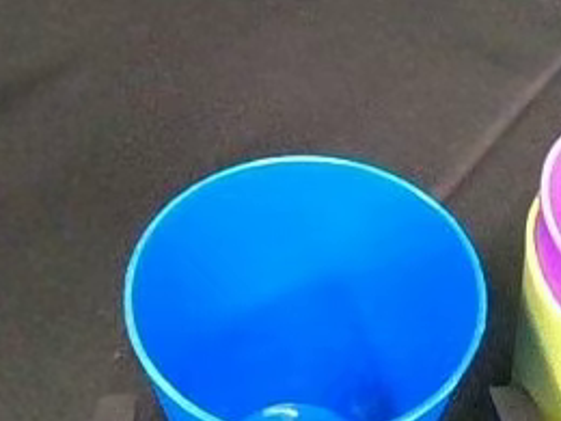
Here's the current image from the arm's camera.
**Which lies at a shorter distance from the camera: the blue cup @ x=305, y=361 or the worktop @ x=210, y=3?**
the blue cup

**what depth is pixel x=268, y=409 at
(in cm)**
22.3 cm

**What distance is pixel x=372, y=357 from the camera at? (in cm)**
20.1 cm

